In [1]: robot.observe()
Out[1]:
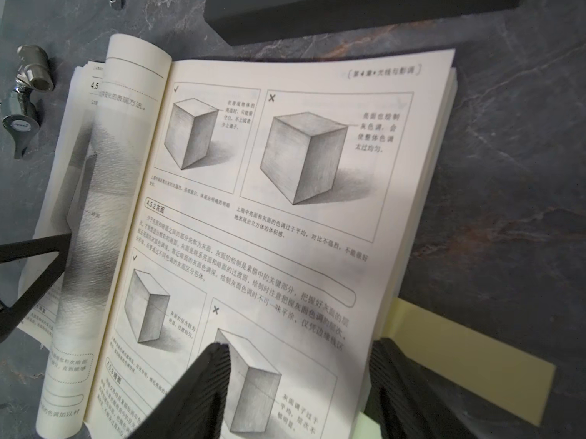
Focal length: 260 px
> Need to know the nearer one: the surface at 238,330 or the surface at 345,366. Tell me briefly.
The surface at 345,366 is nearer.
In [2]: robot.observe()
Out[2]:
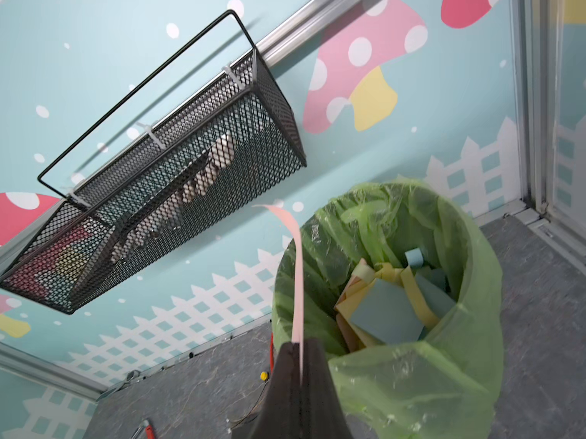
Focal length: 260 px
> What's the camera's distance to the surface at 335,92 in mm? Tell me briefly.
Roughly 371 millimeters from the viewpoint.
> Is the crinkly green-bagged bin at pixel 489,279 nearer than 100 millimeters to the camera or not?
no
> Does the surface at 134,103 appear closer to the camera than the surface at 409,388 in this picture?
no
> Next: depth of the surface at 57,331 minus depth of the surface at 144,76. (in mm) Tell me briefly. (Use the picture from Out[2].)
I'd say 294 millimeters.
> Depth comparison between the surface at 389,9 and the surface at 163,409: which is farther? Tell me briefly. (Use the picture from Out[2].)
The surface at 163,409 is more distant.
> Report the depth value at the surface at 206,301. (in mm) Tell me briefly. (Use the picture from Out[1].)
It's roughly 152 millimeters from the lens.
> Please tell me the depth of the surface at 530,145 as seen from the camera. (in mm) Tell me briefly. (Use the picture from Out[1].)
Its depth is about 100 millimeters.
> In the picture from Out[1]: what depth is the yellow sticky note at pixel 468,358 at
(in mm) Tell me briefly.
It's about 103 millimeters away.
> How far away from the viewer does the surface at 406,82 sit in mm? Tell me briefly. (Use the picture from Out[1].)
Approximately 113 millimeters.
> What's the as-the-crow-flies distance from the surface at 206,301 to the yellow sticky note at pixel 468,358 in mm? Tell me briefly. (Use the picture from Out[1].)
131 millimeters
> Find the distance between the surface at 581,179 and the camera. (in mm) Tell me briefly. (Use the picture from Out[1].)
The camera is 92 millimeters from the surface at 581,179.
